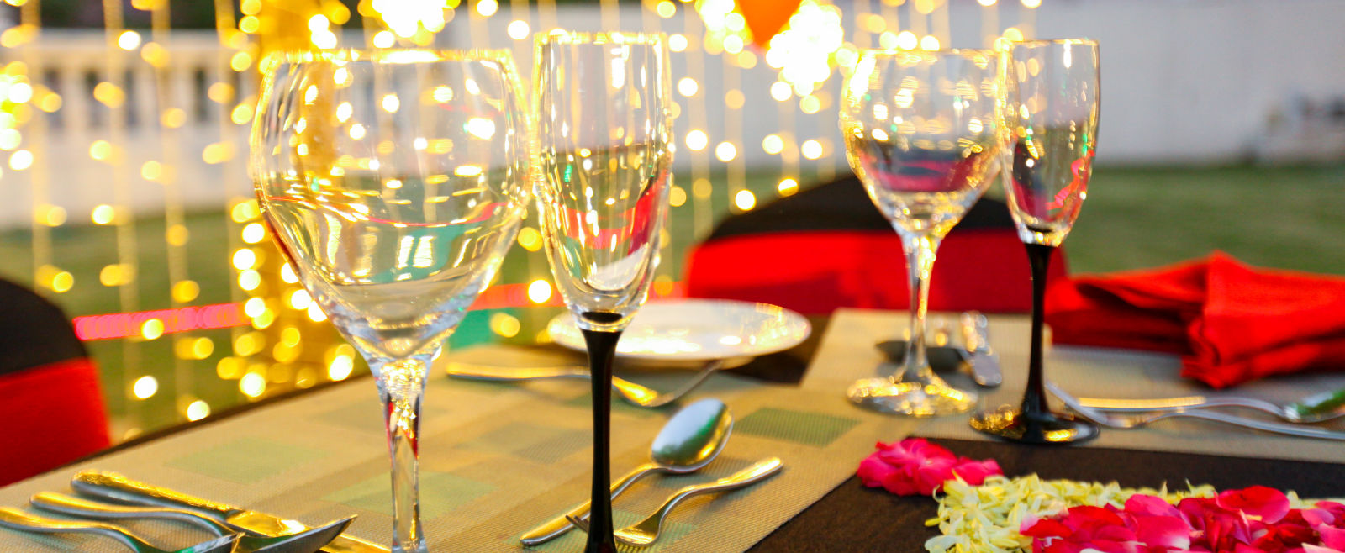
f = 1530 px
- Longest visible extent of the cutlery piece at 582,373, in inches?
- approx. 6.8 in
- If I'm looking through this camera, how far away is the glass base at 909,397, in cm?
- approx. 91.9 cm
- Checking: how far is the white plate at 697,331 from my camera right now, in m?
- approx. 1.068 m
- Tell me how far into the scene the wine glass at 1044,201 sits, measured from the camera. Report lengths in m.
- approx. 0.854 m
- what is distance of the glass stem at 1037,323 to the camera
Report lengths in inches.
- approx. 33.9 in
